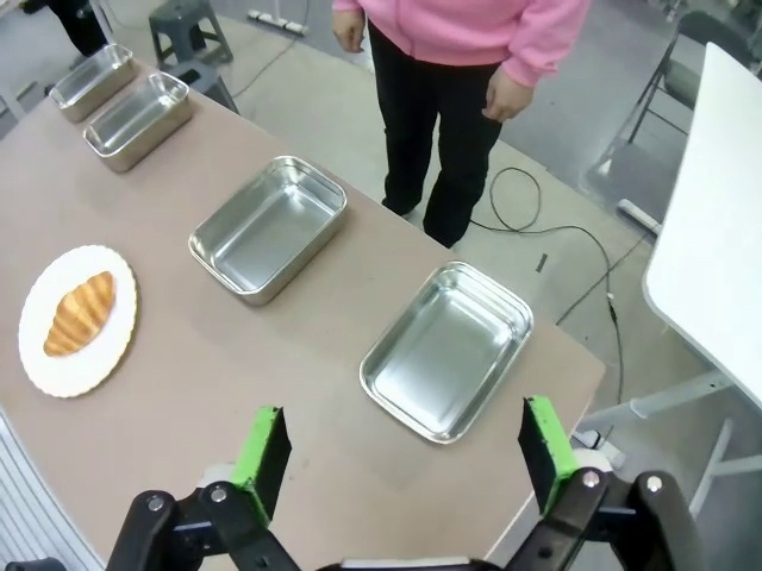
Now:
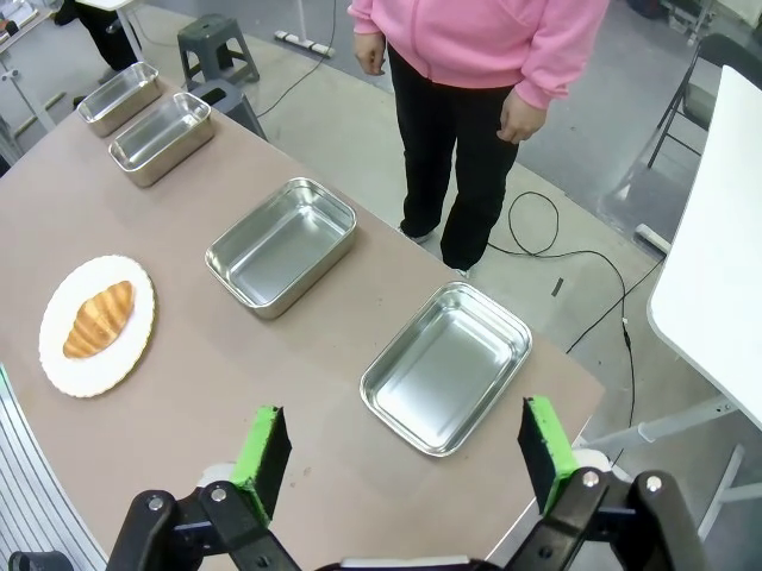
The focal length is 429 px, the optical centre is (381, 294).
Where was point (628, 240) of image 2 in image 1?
[610, 215]
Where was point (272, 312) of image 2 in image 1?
[261, 298]
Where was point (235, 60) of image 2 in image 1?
[207, 40]
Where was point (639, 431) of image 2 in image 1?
[632, 407]
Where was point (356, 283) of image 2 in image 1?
[348, 265]
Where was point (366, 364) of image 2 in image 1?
[364, 350]
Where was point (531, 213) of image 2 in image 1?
[513, 189]
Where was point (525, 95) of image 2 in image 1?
[513, 73]
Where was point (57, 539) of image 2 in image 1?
[51, 545]
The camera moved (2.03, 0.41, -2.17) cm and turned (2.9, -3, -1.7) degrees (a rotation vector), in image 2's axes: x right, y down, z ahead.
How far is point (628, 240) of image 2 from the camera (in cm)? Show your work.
Same point in image 1: (610, 215)
Lens distortion: too large to triangulate
Depth ≈ 165.4 cm
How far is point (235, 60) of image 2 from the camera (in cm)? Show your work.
Same point in image 1: (207, 40)
Lens distortion: too large to triangulate
Depth ≈ 225.5 cm
